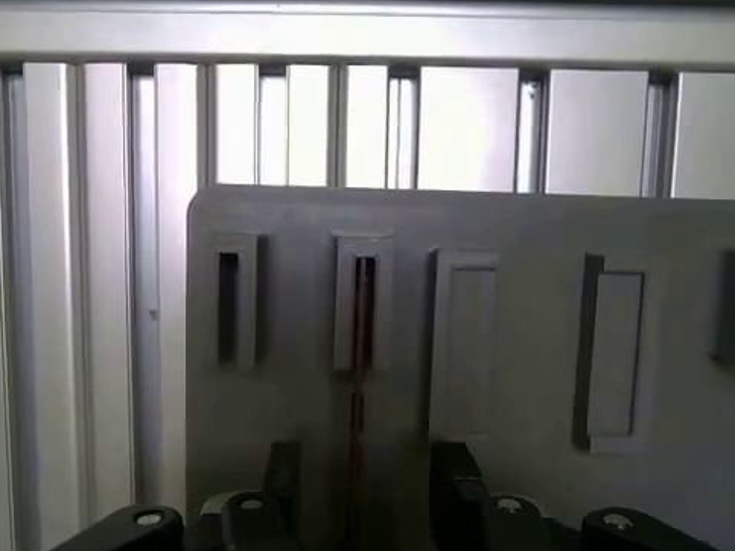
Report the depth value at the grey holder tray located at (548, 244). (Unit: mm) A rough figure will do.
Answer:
The camera is 182 millimetres from the grey holder tray located at (548, 244).
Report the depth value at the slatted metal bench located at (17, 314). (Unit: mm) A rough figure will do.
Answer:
The camera is 181 millimetres from the slatted metal bench located at (17, 314).
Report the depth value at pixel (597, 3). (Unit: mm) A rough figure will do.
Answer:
The camera is 191 millimetres from pixel (597, 3).
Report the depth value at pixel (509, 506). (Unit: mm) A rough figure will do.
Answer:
The camera is 112 millimetres from pixel (509, 506).
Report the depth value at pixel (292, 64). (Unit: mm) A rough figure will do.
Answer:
The camera is 183 millimetres from pixel (292, 64).
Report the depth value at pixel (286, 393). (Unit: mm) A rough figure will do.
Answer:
The camera is 178 millimetres from pixel (286, 393).
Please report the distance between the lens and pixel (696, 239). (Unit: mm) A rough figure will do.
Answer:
Approximately 186 millimetres.
